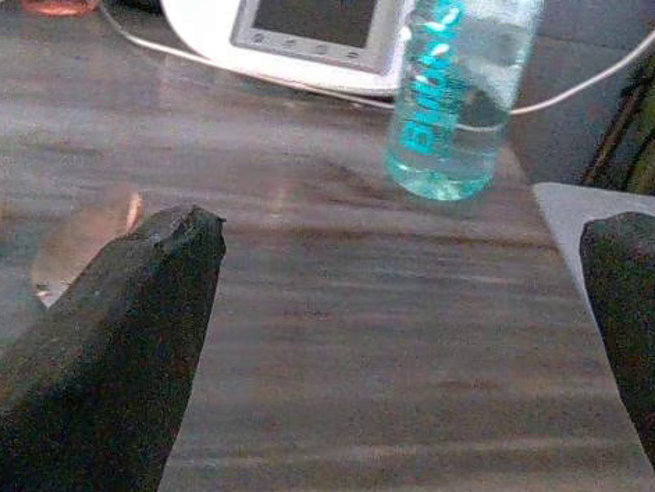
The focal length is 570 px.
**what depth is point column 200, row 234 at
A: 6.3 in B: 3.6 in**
B

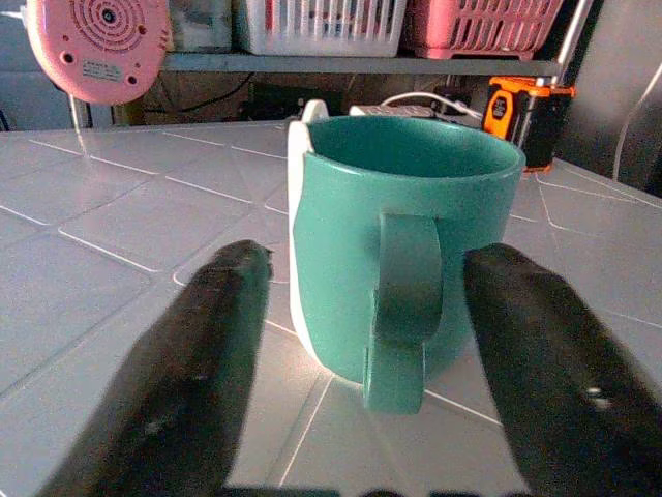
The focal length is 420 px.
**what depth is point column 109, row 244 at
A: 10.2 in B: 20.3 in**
A

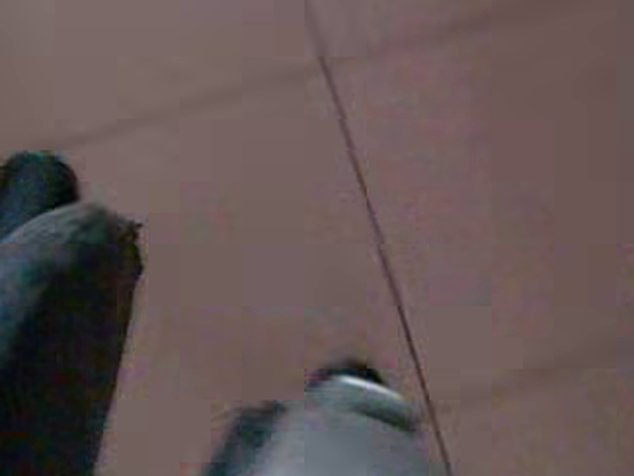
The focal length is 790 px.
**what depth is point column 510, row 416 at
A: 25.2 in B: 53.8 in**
A

